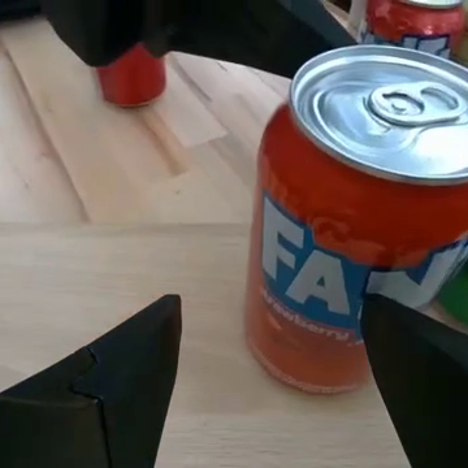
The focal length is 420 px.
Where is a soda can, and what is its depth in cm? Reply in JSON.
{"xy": [131, 78], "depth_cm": 35.5}
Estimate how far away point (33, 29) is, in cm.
47.2
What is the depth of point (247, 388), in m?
0.179
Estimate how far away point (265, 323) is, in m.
0.151
